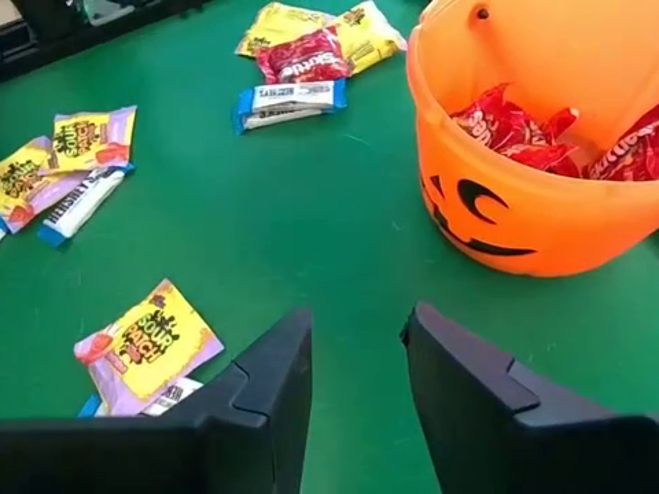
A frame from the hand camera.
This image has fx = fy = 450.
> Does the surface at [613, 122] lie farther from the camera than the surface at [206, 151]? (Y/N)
N
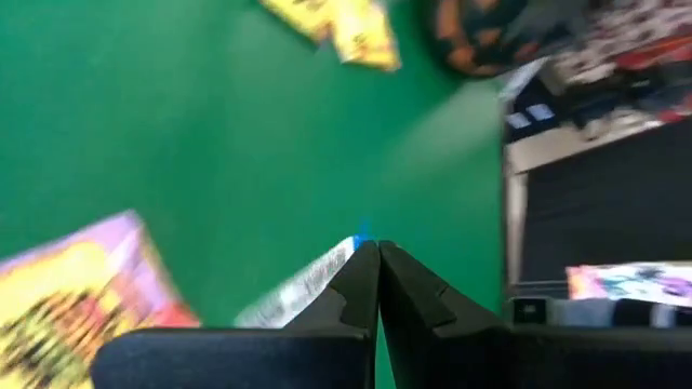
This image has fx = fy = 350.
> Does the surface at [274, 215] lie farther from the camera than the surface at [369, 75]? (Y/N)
N
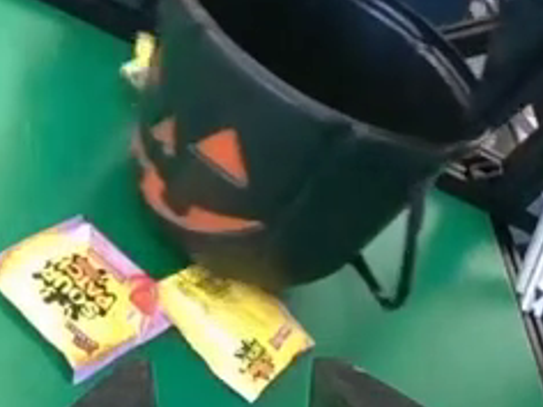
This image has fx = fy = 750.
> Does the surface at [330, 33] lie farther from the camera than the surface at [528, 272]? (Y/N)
N
